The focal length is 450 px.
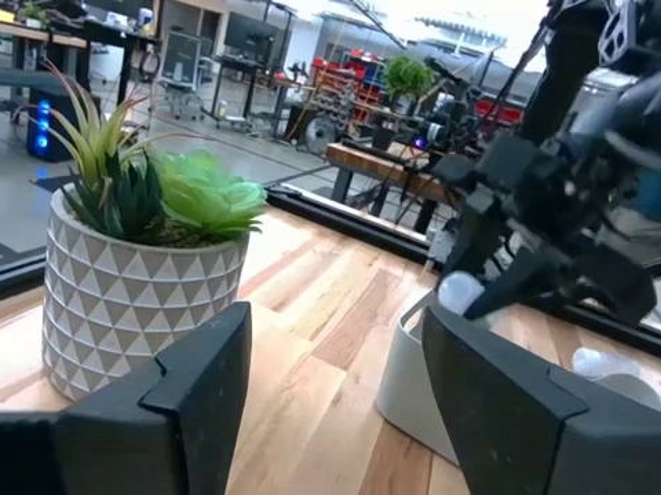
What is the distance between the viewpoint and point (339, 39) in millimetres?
4096

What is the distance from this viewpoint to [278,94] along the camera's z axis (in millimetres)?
4372

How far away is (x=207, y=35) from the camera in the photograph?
4332 millimetres

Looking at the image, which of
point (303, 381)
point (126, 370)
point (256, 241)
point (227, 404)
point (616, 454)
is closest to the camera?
point (616, 454)

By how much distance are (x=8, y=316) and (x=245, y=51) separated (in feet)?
15.04

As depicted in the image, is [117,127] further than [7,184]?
No

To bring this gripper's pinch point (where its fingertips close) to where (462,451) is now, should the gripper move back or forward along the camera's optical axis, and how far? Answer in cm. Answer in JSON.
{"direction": "back", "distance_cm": 2.2}

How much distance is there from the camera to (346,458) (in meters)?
0.31

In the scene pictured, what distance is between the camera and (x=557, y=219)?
12.54 inches

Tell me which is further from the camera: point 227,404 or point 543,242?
point 543,242

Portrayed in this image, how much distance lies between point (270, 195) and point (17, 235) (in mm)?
1926

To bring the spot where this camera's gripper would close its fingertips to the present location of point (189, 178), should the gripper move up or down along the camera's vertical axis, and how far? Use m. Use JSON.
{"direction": "up", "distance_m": 0.063}

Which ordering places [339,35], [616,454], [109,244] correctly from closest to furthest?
[616,454], [109,244], [339,35]

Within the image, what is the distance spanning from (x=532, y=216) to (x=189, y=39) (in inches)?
183.71

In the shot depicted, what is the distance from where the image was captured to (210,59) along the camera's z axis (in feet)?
14.41

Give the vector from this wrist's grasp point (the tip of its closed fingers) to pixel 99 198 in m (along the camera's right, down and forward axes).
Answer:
(-0.137, -0.048, 0.139)

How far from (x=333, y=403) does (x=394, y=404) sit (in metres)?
0.05

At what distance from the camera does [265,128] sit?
451.9cm

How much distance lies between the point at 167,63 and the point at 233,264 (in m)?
4.59

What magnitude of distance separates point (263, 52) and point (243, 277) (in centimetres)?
435.2

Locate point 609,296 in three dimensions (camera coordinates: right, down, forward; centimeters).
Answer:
(18.2, 3.2, 30.1)

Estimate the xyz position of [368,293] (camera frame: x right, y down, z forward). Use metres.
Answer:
(0.048, 0.060, 0.586)

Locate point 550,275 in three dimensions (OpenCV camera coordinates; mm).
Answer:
(155, 20, 324)

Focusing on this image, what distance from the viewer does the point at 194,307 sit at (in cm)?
27.5

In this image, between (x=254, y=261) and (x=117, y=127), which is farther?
(x=254, y=261)

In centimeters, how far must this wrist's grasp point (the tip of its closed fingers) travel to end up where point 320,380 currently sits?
29.4

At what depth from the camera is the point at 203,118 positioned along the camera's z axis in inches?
175.27
